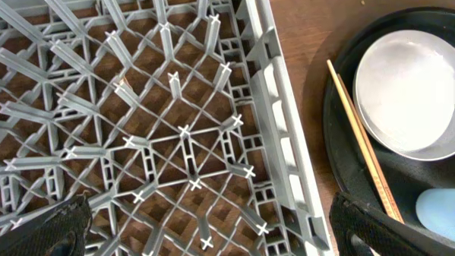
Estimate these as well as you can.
Query: Moving the plate at x=409, y=96 horizontally to reach the rack at x=280, y=119: right or left?
Result: left
Query: Would the fingertips end up beyond the plate at x=409, y=96 if the gripper moved forward exactly 13 centimeters?
Result: no
Query: Hey, if I nudge the gripper 10 centimeters forward, are the fingertips going to end up short of the rack at x=280, y=119?
Result: yes
